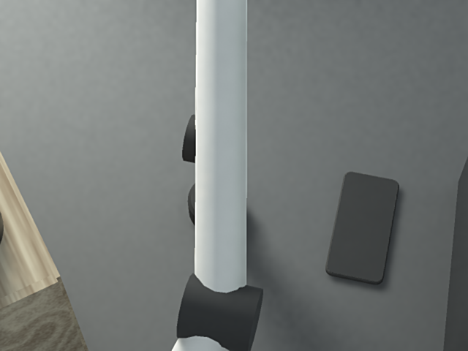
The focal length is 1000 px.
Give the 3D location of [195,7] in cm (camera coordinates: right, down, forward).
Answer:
(-5.4, -23.7, 141.2)

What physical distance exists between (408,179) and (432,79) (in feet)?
0.53

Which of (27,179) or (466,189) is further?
(27,179)

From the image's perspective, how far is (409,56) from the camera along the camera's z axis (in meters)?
1.37

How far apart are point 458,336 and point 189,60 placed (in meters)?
0.54

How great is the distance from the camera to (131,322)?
3.857 feet

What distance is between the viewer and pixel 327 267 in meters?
1.20

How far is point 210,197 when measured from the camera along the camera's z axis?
30.76 inches

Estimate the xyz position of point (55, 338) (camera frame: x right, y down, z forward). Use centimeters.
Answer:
(-15.5, 14.1, 86.9)

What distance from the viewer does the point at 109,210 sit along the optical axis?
1251 mm

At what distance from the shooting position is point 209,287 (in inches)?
30.46

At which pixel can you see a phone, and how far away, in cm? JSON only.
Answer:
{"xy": [363, 228], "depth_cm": 122.6}

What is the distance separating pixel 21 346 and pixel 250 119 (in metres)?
0.56

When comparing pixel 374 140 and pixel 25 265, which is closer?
pixel 25 265

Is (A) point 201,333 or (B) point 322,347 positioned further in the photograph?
(B) point 322,347

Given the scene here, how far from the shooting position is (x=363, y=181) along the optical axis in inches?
49.57

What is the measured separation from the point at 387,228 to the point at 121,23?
1.563 ft

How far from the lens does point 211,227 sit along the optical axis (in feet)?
2.55
